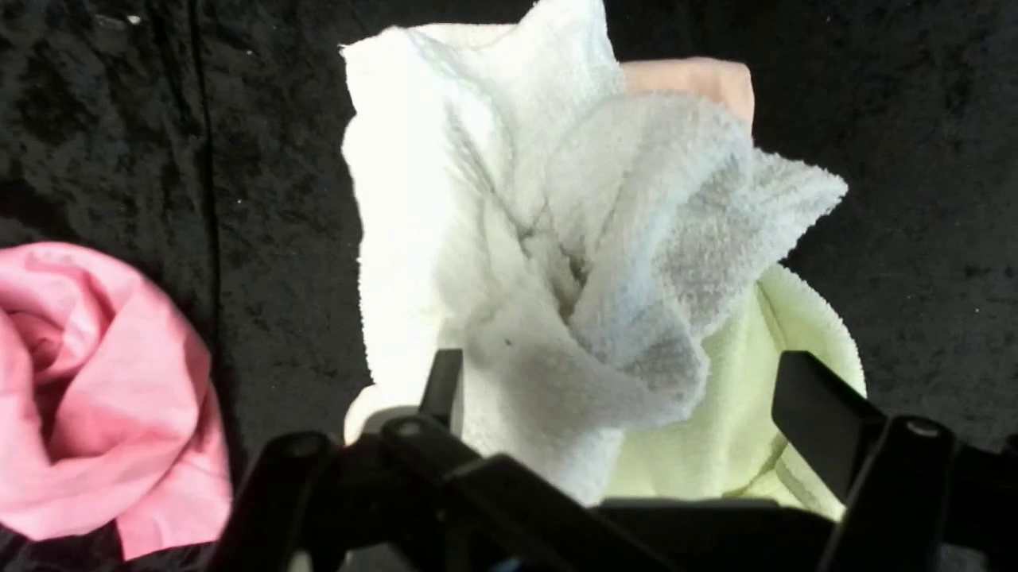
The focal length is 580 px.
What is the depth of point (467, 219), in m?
0.173
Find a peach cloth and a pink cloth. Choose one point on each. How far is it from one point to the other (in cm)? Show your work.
Peach cloth: at (712, 78), depth ~ 28.2 cm
Pink cloth: at (111, 427), depth ~ 29.0 cm
Difference across the image ~ 34.1 cm
Depth difference = 29.0 - 28.2 = 0.8 cm
Straight-line distance = sqrt(difference across the image**2 + depth difference**2) = sqrt(34.1**2 + 0.8**2) = 34.1 cm
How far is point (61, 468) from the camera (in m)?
0.264
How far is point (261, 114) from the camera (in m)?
0.303
